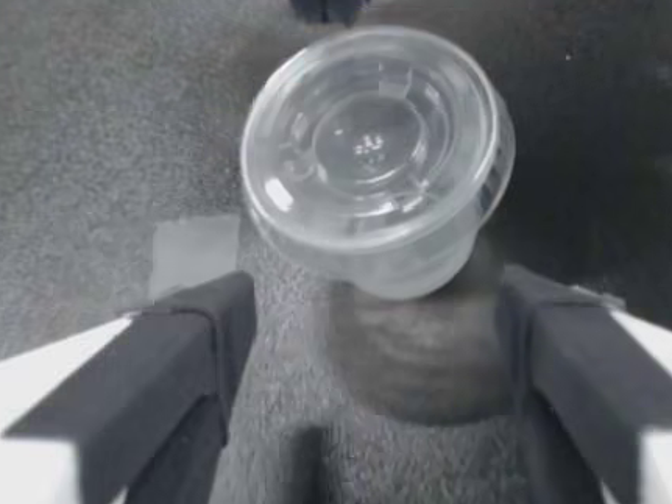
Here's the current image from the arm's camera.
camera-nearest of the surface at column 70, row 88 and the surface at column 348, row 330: the surface at column 348, row 330
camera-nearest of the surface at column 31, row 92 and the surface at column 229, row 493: the surface at column 229, row 493
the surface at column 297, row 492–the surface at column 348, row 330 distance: 3 centimetres
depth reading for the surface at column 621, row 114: 19 centimetres
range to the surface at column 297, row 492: 17 centimetres
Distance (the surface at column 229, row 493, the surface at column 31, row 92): 11 centimetres
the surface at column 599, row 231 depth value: 18 centimetres
